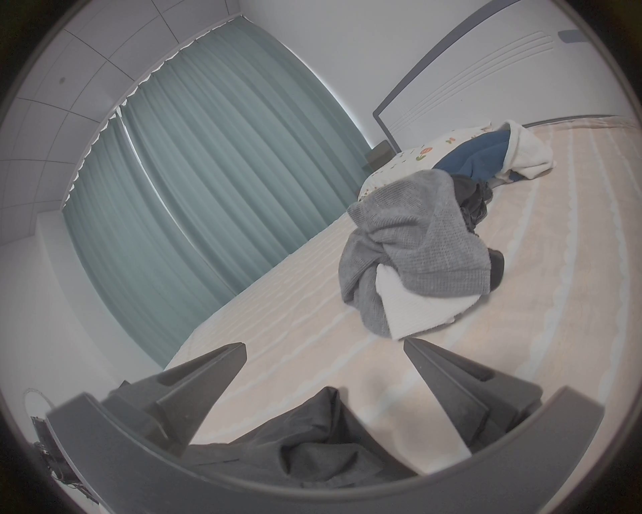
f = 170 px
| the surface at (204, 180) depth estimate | 45.4 in |
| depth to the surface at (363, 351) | 7.3 in |
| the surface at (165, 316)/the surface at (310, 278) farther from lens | The surface at (165, 316) |
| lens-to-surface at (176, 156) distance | 41.5 in |
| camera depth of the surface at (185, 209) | 46.3 in |
